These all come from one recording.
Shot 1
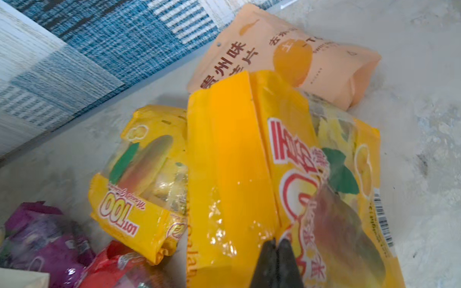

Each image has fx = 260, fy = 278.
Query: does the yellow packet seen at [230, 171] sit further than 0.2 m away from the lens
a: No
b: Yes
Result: a
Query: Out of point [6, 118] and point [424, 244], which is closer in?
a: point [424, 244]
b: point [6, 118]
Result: a
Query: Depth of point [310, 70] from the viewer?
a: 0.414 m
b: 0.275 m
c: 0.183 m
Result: b
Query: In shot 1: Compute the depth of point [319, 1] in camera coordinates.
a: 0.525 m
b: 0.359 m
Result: b
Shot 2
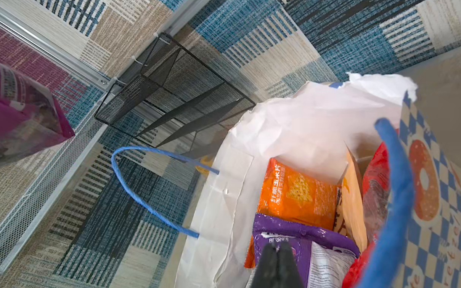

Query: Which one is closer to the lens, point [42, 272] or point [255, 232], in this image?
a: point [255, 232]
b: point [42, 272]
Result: a
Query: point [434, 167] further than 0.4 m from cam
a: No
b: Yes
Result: a
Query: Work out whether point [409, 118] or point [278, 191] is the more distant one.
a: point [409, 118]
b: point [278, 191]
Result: b
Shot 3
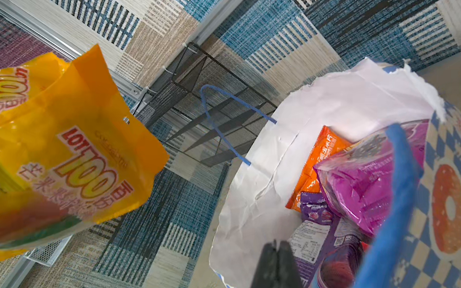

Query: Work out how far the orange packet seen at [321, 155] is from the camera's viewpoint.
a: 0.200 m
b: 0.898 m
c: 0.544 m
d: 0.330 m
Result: d
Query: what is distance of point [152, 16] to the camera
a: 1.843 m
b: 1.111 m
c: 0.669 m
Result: c
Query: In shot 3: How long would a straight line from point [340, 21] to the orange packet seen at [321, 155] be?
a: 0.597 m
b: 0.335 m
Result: b
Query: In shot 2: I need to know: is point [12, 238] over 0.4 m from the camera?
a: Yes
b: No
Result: a
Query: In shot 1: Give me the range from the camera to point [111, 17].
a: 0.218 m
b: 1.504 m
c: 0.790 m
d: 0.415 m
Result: d
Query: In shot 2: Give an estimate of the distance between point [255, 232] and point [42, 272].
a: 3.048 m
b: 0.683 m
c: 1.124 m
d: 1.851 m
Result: b
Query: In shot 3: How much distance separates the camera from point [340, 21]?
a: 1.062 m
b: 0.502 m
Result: b
